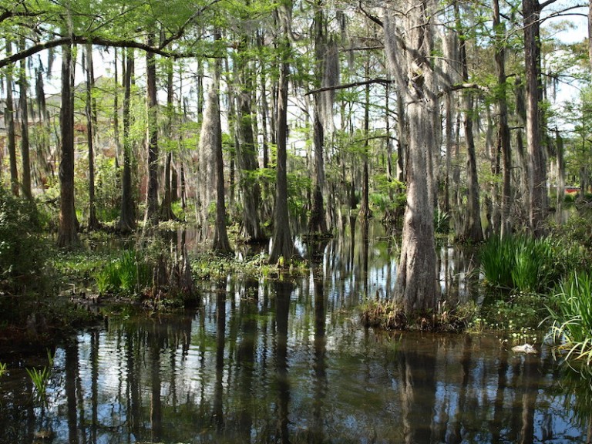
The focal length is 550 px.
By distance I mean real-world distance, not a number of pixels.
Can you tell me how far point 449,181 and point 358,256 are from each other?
1088 centimetres

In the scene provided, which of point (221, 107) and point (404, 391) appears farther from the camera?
point (221, 107)

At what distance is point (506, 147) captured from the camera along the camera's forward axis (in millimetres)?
16125

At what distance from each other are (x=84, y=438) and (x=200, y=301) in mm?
5568

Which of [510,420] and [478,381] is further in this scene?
[478,381]

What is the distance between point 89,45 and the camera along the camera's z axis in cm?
927

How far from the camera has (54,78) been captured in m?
19.0

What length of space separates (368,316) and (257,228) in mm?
11303

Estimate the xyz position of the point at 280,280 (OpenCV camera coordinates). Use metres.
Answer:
(-0.35, 1.38, 12.82)

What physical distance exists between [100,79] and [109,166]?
15.0m

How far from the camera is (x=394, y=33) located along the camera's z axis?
8.05 m

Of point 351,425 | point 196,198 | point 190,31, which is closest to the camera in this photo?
point 351,425

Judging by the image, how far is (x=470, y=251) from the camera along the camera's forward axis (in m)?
17.9

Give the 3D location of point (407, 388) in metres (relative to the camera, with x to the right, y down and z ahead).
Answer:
(1.24, 1.85, 6.09)

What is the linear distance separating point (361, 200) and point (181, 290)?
84.9 feet

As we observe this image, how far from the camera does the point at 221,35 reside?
52.6 feet

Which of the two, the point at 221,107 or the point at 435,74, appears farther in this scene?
the point at 221,107

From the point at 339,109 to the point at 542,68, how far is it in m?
10.7

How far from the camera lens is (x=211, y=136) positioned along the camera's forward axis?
14422 millimetres

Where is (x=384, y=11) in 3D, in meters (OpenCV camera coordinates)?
(1.30, -3.08, 8.05)

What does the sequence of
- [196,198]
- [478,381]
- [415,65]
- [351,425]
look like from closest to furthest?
[351,425], [478,381], [415,65], [196,198]

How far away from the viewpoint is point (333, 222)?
77.1 ft

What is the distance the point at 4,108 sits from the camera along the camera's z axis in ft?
62.0
